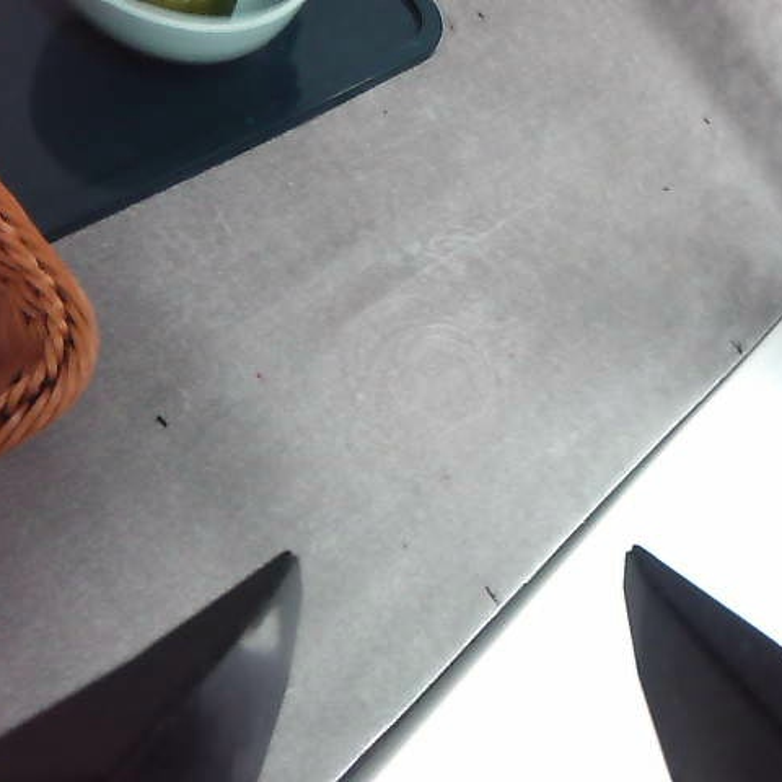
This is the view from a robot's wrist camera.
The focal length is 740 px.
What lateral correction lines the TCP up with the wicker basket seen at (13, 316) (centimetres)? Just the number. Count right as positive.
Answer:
-15.0
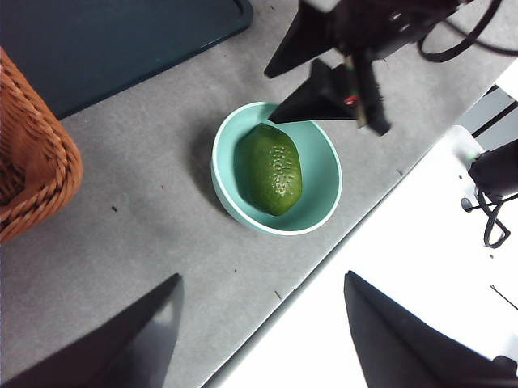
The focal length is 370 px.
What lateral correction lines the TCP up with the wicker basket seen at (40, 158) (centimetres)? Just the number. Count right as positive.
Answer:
-15.1
